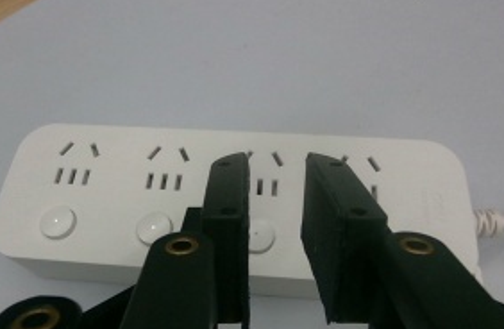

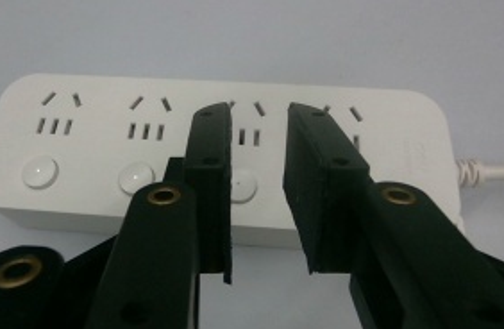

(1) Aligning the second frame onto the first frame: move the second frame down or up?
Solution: down
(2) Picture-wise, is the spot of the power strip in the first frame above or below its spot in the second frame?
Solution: below
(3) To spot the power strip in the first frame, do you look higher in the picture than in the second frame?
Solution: no
